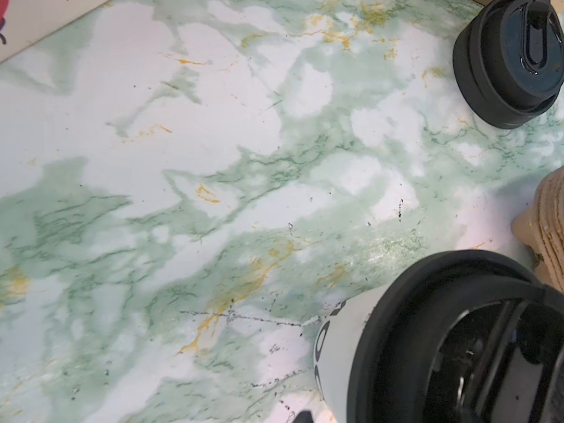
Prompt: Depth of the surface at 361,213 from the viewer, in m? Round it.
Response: 0.22

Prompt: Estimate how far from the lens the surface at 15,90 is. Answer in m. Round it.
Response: 0.21

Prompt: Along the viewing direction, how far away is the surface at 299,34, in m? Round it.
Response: 0.24

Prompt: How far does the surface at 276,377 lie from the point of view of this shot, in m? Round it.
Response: 0.19

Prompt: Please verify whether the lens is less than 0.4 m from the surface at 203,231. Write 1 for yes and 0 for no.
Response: 1

